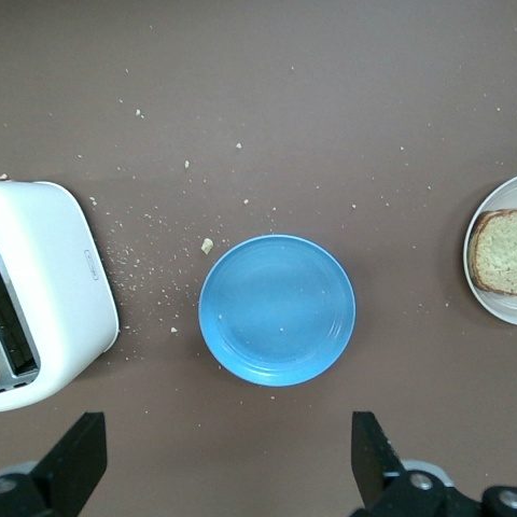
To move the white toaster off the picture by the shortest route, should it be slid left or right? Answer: left
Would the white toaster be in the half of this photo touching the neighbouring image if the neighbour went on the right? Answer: no
